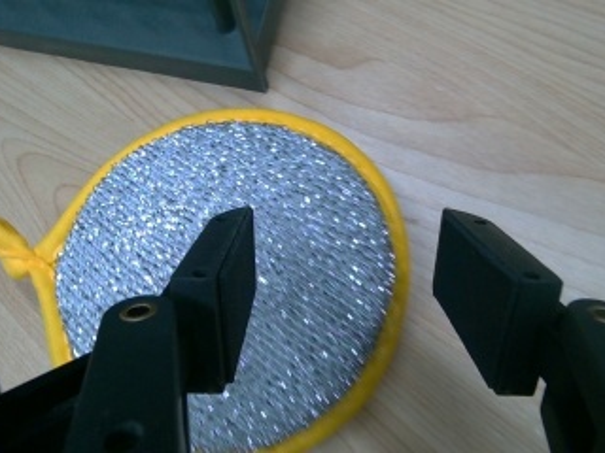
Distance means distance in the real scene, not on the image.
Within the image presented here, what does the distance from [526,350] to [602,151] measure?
11.2 cm

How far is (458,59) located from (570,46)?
44 mm

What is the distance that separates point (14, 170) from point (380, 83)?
170mm

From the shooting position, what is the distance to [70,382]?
0.217 feet

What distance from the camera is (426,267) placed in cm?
14.3

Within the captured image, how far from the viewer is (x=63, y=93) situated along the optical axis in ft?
0.665

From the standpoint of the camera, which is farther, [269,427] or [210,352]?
[269,427]

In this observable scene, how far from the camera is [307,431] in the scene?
12.8cm

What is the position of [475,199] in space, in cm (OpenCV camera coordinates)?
(6.3, -1.0, 14.8)

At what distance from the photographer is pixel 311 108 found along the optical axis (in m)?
0.174

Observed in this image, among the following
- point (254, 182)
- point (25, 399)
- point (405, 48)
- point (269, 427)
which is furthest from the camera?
point (405, 48)

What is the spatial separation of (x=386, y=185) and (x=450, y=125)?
3.7cm

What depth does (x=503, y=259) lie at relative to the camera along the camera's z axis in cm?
7.6

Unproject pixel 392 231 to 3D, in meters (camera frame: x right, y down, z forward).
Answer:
(0.032, 0.002, 0.145)

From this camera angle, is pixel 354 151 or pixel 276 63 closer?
pixel 354 151

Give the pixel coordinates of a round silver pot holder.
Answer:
(309, 268)

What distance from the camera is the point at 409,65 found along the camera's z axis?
0.173 metres

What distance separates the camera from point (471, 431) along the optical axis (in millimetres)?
124
